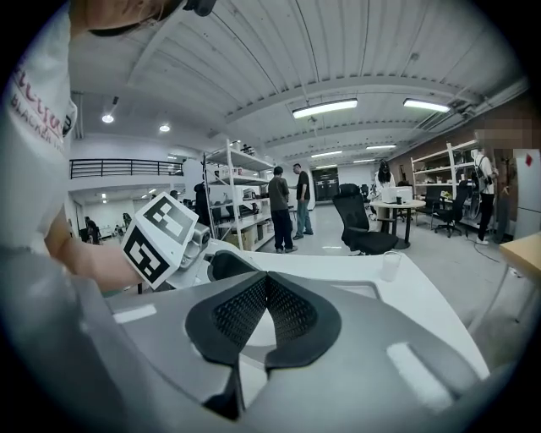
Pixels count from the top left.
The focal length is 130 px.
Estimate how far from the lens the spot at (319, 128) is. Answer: roughly 3.09 m
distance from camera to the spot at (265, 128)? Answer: roughly 2.94 m
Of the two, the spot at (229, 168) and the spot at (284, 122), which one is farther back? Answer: the spot at (284, 122)
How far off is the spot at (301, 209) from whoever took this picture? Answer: roughly 2.87 m
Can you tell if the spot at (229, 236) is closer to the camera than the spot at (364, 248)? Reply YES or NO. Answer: NO
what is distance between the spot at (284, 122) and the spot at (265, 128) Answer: roughly 0.54 m
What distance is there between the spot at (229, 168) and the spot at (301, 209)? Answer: roughly 1.82 m
